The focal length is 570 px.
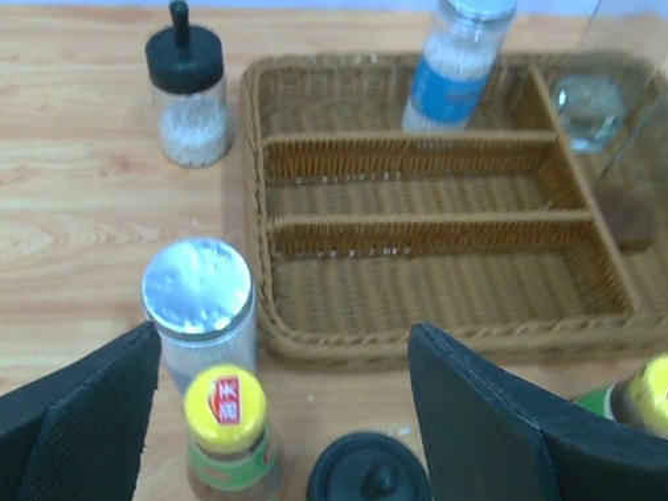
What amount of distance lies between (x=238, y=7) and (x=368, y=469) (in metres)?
0.56

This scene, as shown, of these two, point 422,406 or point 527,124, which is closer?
point 422,406

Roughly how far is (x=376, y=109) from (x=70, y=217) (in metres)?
0.31

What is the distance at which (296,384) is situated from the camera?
421 millimetres

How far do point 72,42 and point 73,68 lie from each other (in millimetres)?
41

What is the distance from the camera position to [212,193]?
0.51 m

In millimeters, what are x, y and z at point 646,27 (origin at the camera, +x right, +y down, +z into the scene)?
(236, -170, 455)

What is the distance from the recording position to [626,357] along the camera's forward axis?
45.9cm

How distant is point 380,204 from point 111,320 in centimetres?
24.7

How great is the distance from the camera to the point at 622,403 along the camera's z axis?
0.26m

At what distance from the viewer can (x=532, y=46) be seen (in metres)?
0.67

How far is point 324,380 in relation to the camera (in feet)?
1.39

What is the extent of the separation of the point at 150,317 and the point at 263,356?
0.534 ft

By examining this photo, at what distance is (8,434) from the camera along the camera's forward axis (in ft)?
0.23

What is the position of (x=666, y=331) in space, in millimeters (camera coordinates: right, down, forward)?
(227, 56, 409)

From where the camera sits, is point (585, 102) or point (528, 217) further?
point (585, 102)

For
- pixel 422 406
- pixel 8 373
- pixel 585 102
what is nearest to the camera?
pixel 422 406

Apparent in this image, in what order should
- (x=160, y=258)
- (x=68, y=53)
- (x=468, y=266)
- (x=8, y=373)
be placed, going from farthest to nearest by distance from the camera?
(x=68, y=53) > (x=468, y=266) > (x=8, y=373) > (x=160, y=258)

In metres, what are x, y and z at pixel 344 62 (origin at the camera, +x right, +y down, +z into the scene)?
(0.009, -0.173, 0.532)

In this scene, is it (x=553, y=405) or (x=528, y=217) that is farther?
(x=528, y=217)

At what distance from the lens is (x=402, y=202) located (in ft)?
1.69

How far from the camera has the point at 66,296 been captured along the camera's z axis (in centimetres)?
43.8

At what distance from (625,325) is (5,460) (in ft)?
1.37
